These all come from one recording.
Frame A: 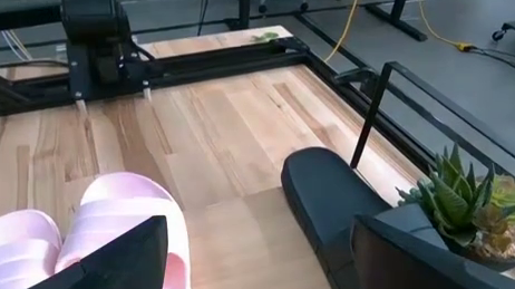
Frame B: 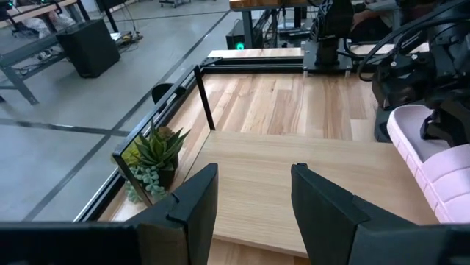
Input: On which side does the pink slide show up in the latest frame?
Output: right
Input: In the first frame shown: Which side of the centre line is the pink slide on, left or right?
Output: left
